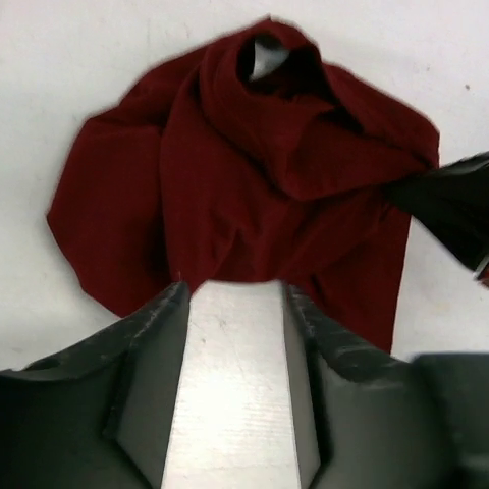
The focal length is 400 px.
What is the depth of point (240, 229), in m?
0.254
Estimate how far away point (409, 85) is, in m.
0.410
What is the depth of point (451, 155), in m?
0.420
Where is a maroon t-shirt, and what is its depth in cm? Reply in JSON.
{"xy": [257, 183], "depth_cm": 25.0}
